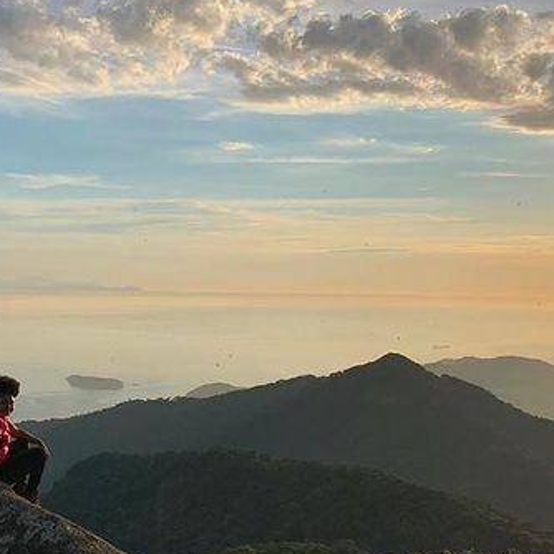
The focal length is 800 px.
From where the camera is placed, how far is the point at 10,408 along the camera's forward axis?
1287 centimetres

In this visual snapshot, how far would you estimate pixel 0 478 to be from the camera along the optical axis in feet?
40.8

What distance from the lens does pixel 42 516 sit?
10488 mm

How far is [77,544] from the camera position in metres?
9.97

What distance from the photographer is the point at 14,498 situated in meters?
11.1

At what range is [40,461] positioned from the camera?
515 inches

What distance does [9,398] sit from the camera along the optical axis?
1278 centimetres

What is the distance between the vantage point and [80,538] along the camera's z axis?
10.2 metres
